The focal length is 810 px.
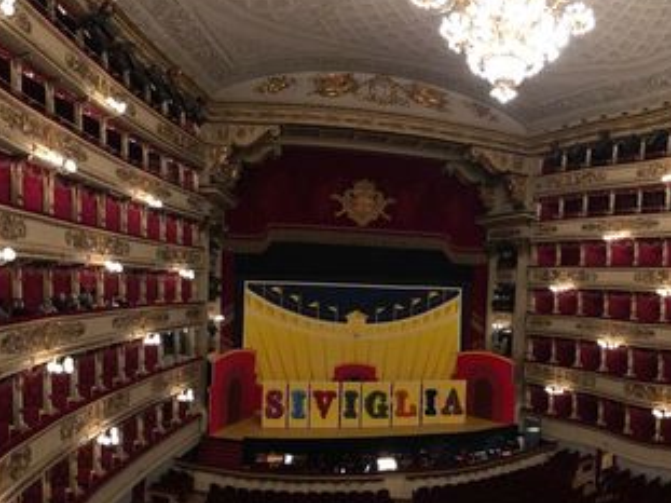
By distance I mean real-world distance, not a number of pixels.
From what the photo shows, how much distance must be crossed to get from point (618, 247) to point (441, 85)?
7.53 meters

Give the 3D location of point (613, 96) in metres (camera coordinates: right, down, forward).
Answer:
(8.11, -4.57, 22.74)

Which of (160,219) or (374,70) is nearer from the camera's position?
(160,219)

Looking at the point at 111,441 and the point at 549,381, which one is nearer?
the point at 111,441

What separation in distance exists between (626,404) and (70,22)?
56.9ft

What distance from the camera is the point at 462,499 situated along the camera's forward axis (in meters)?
19.2

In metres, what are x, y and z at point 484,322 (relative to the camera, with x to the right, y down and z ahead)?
(5.17, 2.48, 27.71)

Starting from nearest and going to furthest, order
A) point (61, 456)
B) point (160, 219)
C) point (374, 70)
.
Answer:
1. point (61, 456)
2. point (160, 219)
3. point (374, 70)

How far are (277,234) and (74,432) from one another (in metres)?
12.1

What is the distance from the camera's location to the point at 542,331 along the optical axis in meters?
26.2

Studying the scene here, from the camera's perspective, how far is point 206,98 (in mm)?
23349

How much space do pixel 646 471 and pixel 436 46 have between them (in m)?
13.2

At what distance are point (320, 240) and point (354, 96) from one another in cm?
466

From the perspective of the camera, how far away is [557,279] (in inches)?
1007

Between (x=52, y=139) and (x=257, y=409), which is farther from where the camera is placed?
(x=257, y=409)

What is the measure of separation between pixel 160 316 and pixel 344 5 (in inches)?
330

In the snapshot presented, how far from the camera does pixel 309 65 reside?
23879mm

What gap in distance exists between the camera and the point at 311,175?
2641cm

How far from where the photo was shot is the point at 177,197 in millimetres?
20988

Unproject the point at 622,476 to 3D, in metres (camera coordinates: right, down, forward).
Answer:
(7.79, 6.15, 21.11)

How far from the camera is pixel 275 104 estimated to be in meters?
24.2

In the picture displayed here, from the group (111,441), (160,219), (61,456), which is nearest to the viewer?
(61,456)

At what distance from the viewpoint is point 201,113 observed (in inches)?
901
